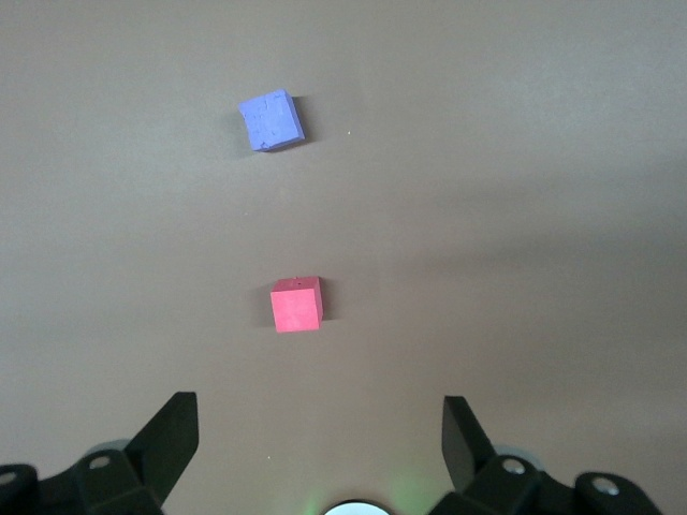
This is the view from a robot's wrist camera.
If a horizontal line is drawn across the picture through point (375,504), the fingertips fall above it.
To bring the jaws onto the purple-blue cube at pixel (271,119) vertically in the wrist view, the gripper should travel 205mm up.
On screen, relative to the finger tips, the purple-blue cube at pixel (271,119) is higher.
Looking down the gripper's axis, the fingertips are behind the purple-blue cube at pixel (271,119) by 362mm.
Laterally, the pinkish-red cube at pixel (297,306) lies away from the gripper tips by 57mm left.
